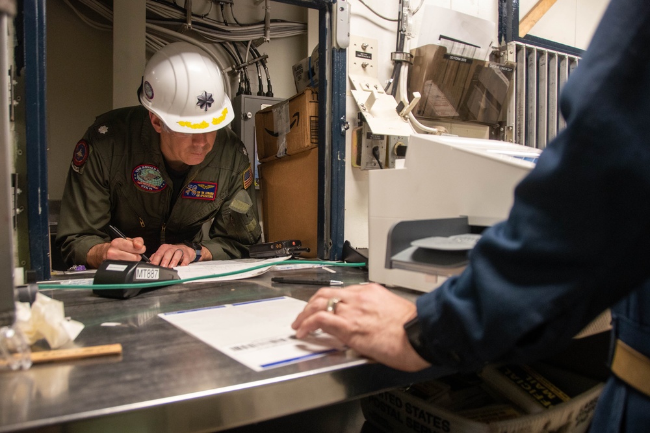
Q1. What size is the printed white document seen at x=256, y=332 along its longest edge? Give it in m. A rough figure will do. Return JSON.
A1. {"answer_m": 0.3}

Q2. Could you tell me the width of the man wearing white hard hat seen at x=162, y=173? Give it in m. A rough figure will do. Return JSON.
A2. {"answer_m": 0.6}

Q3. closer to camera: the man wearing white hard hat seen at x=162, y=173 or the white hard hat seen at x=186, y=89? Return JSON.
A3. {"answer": "white hard hat"}

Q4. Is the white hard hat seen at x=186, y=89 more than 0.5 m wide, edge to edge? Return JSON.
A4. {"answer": false}

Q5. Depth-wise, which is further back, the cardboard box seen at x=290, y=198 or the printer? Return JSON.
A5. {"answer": "cardboard box"}

